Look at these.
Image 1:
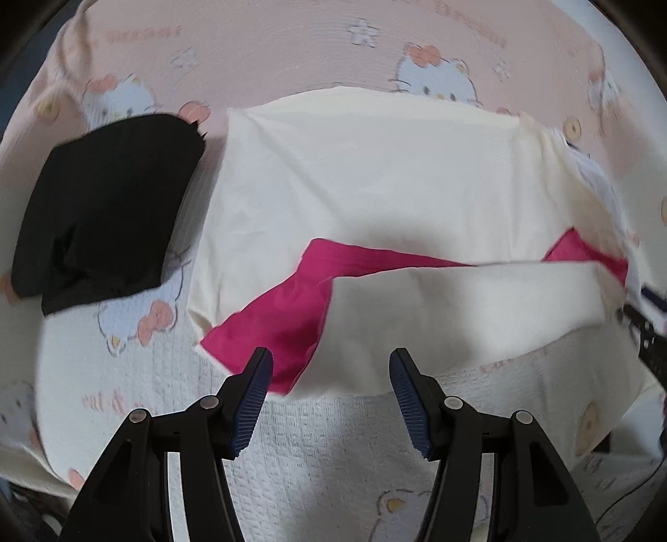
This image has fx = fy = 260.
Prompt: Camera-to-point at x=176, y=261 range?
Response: 21.5 cm

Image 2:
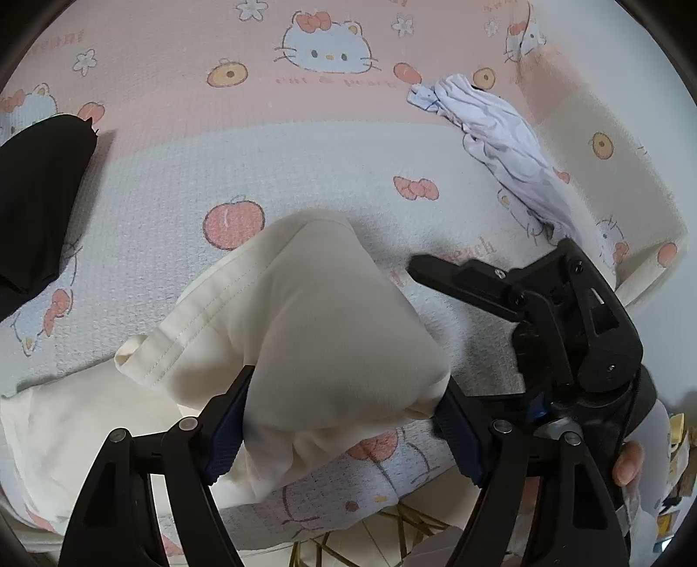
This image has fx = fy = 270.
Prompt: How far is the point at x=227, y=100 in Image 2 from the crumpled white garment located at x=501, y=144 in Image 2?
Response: 37.5 cm

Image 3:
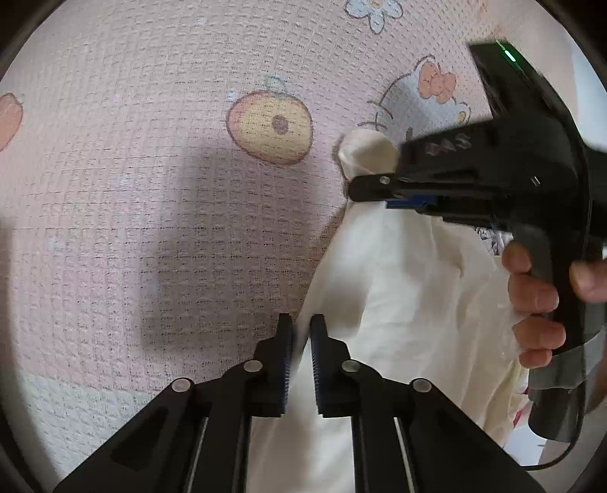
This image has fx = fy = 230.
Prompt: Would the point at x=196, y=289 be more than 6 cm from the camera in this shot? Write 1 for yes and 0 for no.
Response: 1

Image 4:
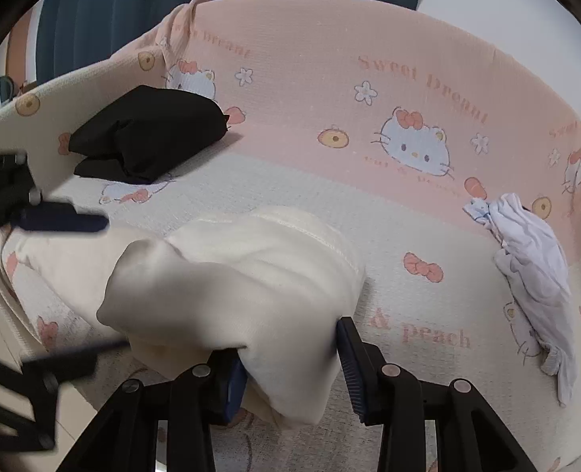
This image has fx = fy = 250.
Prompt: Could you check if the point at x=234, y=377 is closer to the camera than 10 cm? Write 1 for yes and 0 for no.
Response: 1

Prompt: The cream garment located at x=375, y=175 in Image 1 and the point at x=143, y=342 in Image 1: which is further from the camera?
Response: the cream garment located at x=375, y=175 in Image 1

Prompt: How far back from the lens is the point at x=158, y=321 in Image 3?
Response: 9.7 cm

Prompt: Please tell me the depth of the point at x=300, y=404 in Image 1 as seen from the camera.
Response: 16.5 cm

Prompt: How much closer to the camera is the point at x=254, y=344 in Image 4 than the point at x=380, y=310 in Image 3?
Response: 5.7 cm

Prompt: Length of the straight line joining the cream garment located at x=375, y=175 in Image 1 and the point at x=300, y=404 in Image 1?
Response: 23.1 cm

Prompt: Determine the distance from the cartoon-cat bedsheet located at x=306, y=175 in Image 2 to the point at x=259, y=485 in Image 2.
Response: 23.8 cm

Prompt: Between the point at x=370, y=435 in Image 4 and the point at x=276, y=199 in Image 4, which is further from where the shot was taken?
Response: the point at x=276, y=199 in Image 4

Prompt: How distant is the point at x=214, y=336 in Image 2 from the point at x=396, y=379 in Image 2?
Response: 9.9 cm

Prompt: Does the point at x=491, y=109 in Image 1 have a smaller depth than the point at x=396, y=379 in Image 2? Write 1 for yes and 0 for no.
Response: 0

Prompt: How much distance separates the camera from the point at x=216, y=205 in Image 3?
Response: 11.4 cm

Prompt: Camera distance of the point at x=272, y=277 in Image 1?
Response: 20.1 cm

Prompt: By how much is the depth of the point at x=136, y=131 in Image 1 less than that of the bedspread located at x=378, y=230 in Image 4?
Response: 13.8 cm

